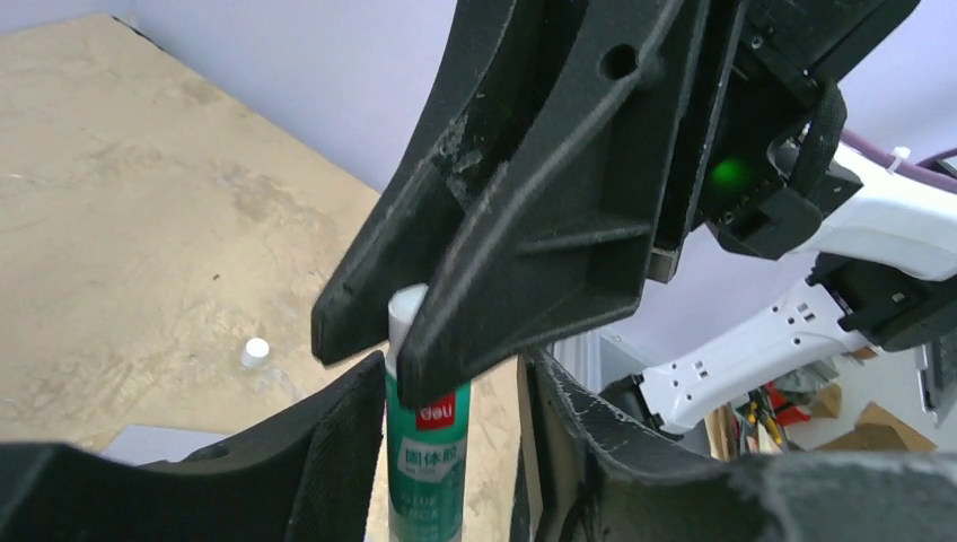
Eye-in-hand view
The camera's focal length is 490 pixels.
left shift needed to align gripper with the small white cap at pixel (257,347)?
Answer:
yep
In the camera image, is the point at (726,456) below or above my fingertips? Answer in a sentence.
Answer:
The point at (726,456) appears below the fingertips in the camera image.
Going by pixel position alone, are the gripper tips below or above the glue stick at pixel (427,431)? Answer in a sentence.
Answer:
In the photo, the gripper tips are above the glue stick at pixel (427,431).
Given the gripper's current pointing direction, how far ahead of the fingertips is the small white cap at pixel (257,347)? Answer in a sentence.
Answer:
Measured along the approach axis, the fingertips are short of the small white cap at pixel (257,347) by 6.4 inches.
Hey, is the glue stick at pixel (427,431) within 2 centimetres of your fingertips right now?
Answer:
nope
